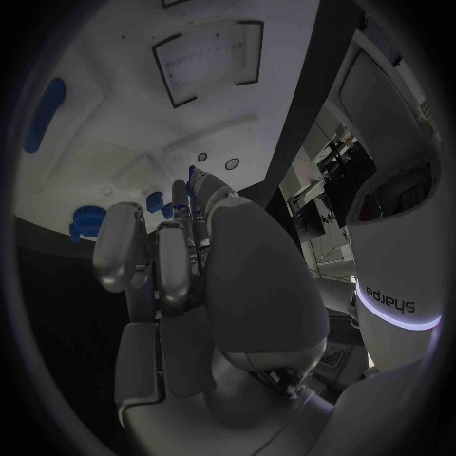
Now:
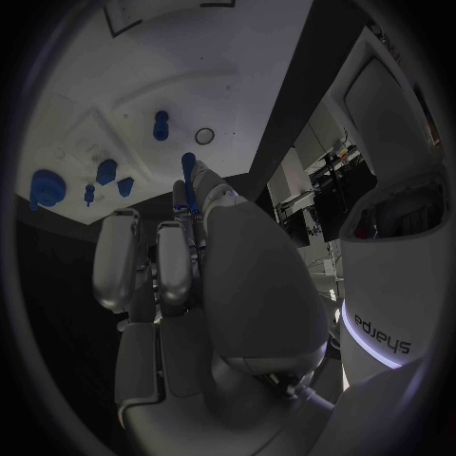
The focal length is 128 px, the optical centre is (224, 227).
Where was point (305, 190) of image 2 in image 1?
[315, 179]
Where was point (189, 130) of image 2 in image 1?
[221, 162]
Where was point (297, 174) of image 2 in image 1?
[306, 166]
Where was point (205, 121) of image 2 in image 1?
[233, 153]
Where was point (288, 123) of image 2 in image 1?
[293, 137]
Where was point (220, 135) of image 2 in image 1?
[244, 160]
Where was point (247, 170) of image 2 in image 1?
[262, 179]
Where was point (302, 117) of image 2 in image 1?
[304, 130]
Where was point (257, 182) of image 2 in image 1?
[271, 187]
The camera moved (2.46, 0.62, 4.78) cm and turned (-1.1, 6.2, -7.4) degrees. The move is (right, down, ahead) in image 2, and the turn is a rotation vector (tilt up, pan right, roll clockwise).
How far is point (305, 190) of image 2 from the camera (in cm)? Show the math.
Match in image 1: (315, 179)
Lens distortion: too large to triangulate
Estimated depth ≈ 141.2 cm
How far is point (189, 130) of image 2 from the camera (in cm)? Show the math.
Match in image 1: (221, 162)
Lens distortion: too large to triangulate
Estimated depth ≈ 11.9 cm
